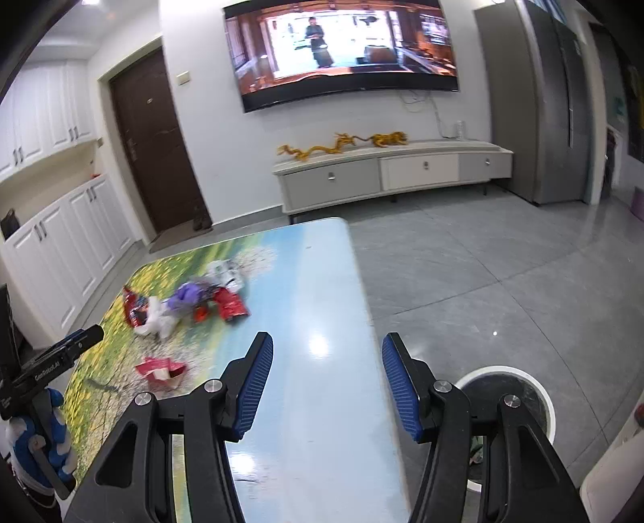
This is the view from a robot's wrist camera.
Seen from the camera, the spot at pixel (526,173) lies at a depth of 1340 millimeters.
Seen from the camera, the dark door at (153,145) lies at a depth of 1752 millimeters.
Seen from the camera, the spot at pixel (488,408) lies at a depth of 64 millimeters.
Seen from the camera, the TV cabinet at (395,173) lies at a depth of 1448 millimeters.
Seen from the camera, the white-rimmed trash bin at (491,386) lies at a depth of 382 millimeters.
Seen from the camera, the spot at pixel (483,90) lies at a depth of 1322 millimeters.
